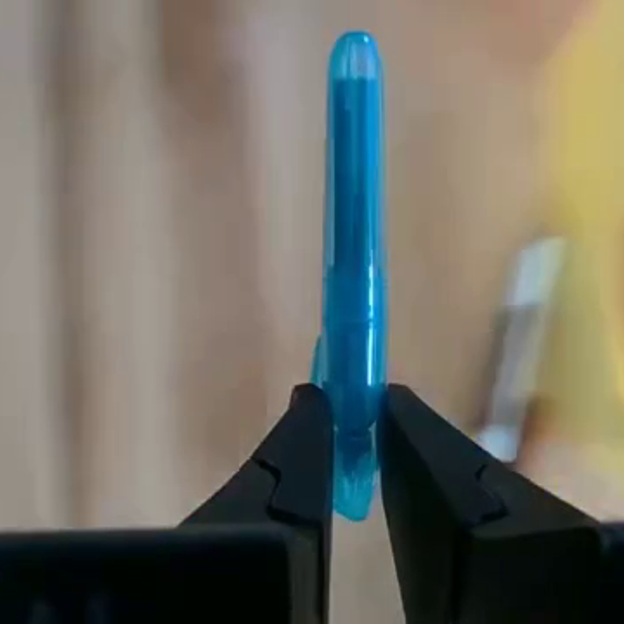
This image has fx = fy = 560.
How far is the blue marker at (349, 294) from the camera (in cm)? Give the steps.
Actual span ≈ 8.7 cm
Endpoints: (349, 33), (349, 517)
Apparent span = 517 - 33 = 484 px
Distance from the camera = focal length × actual span / apparent span = 560 × 8.7 / 484 = 10.1 cm
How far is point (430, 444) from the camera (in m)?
0.08
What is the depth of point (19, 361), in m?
0.22
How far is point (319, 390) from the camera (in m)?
0.10
